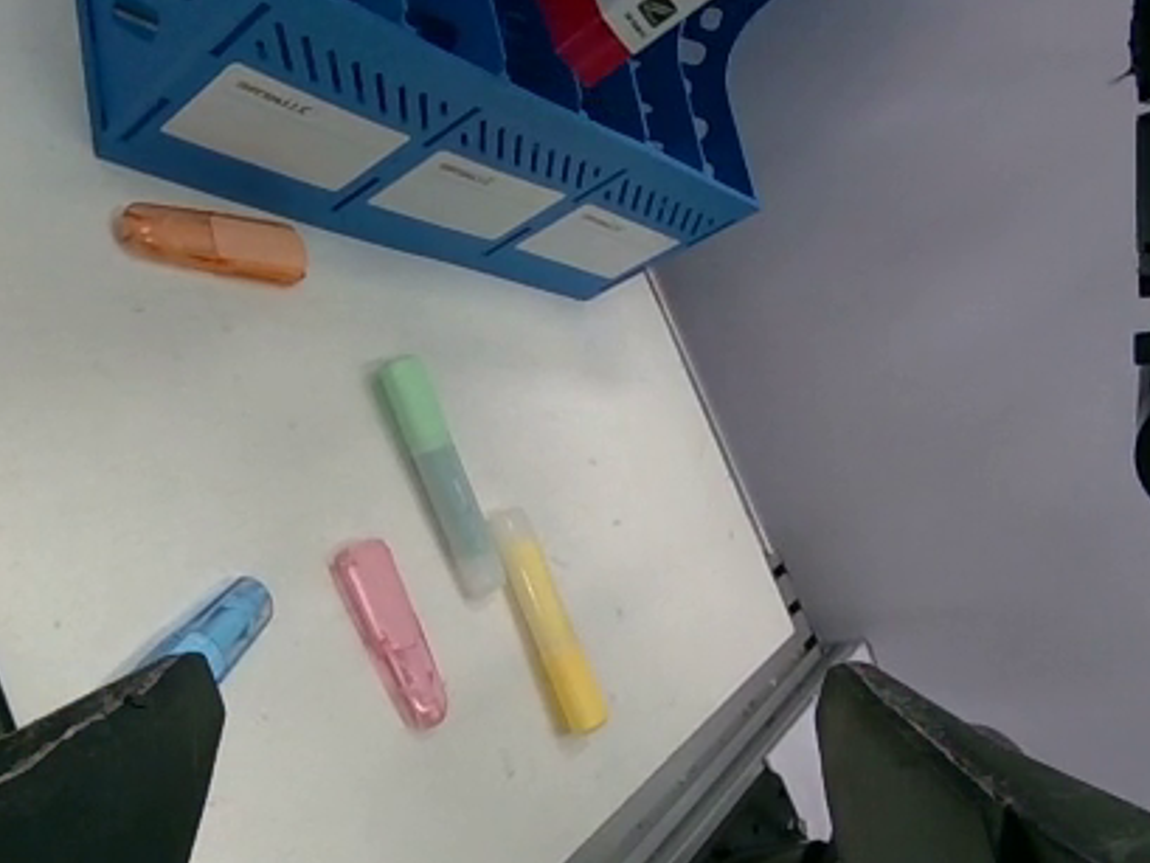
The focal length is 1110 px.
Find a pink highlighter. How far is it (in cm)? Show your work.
Position in the image: (369, 583)
Endpoints: (353, 543), (429, 727)
Apparent span = sqrt((429 - 353)^2 + (727 - 543)^2) = 199 px
Actual span ≈ 8.6 cm
Distance = focal length * actual span / apparent span = 1110 * 8.6 / 199 = 48.0 cm
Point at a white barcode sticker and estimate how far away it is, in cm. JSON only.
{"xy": [251, 119], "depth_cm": 42.6}
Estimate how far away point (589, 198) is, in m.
0.543
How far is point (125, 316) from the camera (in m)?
0.423
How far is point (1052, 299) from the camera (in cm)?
69.0
